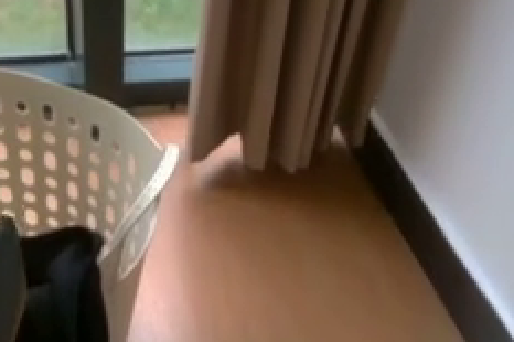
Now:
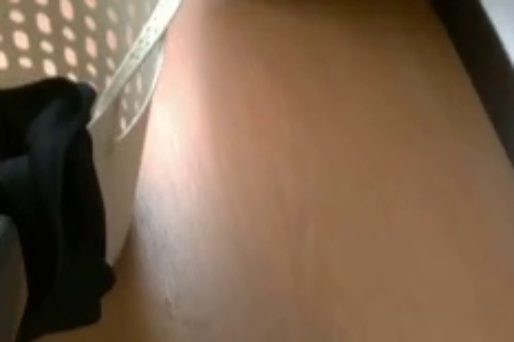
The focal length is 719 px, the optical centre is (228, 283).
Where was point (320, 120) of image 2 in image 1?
[288, 290]
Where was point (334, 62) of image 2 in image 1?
[298, 244]
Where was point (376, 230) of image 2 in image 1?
out of view
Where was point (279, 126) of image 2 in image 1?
[251, 295]
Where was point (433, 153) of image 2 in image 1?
[388, 317]
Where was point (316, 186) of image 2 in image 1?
out of view
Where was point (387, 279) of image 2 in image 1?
out of view
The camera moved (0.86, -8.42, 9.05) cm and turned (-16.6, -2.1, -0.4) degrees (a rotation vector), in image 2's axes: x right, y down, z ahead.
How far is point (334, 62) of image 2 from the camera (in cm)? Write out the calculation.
Same point in image 1: (298, 244)
Lens distortion: small
With the camera's turn undone = (298, 244) rotated by (16.6, 2.1, 0.4) degrees = (331, 25)
Parallax in y = 25 - 62 = -37 px
Pixels from centre = 25 - 283 = -258 px
Depth = (focal length · move down - pixels from centre · move ahead) / parallax = (719 · (-8.42) - (-258) · 9.05) / (-37) = (-6053.98 - (-2334.9)) / (-37) = -3719.08 / (-37) = 100.5 cm
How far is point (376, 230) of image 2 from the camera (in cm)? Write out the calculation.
Same point in image 1: out of view, so can't triangulate
Depth ≈ 89.5 cm
